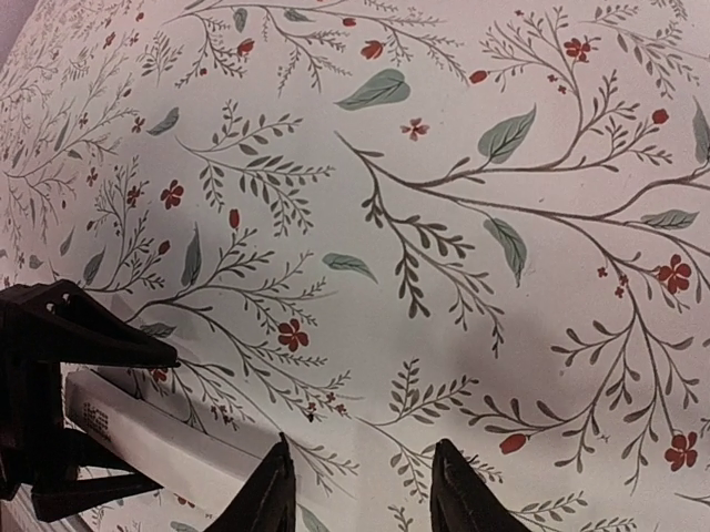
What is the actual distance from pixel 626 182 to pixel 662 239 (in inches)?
1.09

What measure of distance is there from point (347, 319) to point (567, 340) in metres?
0.088

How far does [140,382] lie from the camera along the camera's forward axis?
0.610ft

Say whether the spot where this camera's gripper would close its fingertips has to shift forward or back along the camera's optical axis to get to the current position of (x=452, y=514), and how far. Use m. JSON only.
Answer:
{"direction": "back", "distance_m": 0.020}

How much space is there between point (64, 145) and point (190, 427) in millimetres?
251

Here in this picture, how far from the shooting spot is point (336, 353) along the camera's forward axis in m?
0.153

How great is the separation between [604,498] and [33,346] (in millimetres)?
241

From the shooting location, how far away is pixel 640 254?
119 millimetres

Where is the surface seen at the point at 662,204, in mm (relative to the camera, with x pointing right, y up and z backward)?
(124, 24, -117)

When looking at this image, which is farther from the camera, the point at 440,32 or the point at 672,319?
the point at 440,32

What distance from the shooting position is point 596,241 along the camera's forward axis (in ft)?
0.412

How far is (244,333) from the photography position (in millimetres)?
167

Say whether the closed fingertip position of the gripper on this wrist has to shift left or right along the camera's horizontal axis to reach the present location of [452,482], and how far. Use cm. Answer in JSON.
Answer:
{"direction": "right", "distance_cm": 1.9}

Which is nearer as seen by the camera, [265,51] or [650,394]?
[650,394]

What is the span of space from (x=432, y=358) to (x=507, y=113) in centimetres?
10.4

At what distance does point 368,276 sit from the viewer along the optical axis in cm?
15.2

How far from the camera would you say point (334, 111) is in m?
0.164

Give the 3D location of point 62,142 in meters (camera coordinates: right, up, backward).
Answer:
(-0.247, 0.102, -0.241)

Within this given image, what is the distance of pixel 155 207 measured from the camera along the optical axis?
0.192 meters

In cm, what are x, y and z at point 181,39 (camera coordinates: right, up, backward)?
(-11.7, 15.0, -20.5)

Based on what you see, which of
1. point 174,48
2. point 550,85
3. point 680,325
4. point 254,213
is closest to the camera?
point 680,325

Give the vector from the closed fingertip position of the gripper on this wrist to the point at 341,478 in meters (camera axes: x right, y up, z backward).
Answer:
(-0.008, -0.041, -0.054)

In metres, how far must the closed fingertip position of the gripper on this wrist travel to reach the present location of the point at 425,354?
0.058

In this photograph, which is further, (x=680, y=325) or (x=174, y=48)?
(x=174, y=48)

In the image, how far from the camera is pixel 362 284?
152 mm

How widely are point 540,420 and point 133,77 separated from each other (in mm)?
315

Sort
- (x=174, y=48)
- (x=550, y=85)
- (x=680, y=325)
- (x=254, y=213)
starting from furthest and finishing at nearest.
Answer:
1. (x=174, y=48)
2. (x=254, y=213)
3. (x=550, y=85)
4. (x=680, y=325)
